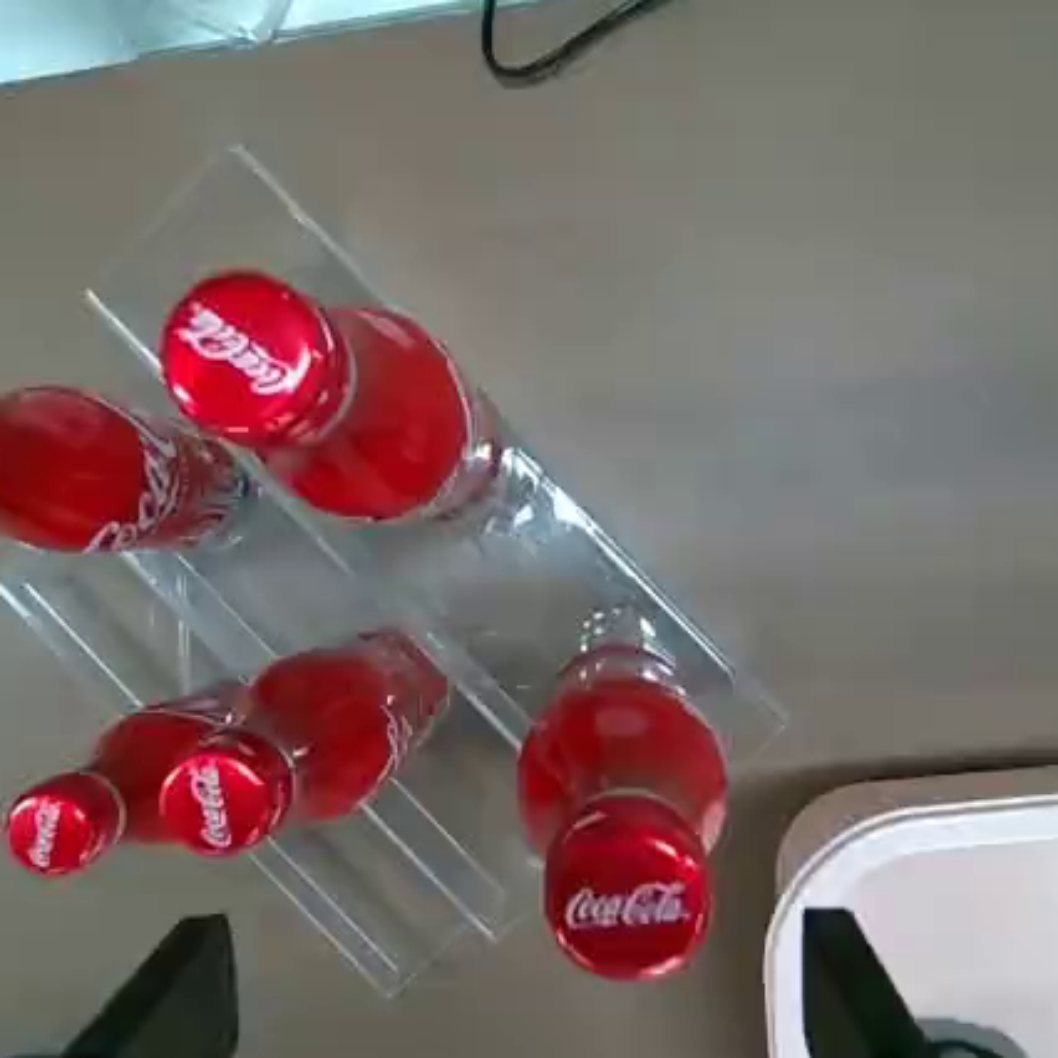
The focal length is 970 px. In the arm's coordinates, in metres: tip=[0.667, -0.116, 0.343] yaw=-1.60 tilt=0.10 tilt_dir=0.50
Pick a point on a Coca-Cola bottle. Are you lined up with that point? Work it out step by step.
Coca-Cola bottle: at (622, 810)
Going straight down, the gripper lands at: (530, 905)
Offset right in the image ≈ 0.016 m
Offset up in the image ≈ 0.014 m
Image right, in the arm's axes = (cos(yaw), sin(yaw)) = (cos(-1.60), sin(-1.60)) = (-0.029, -1.000)
Image up, in the arm's axes = (-sin(yaw), cos(yaw)) = (1.000, -0.029)
Move = offset right × image right + offset up × image up = 0.016 × (-0.029, -1.000) + 0.014 × (1.000, -0.029) = (0.014, -0.016) m
Goal = tip + move = (0.667, -0.116) + (0.014, -0.016) = (0.681, -0.132) m
Length of the move = √(0.014² + (-0.016)²) = 0.021 m
Lined up (within 0.02 m)? 0.021 ≥ 0.02, so no
